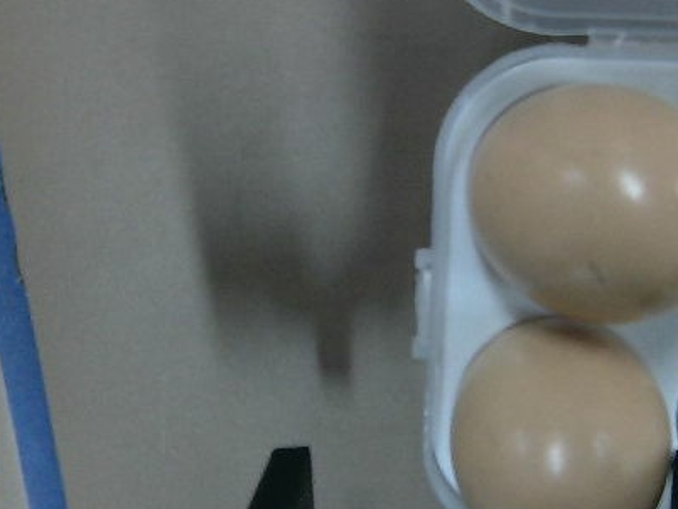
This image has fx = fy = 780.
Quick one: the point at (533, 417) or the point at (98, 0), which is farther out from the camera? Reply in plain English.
Of the point at (98, 0) and the point at (533, 417), the one farther from the camera is the point at (98, 0).
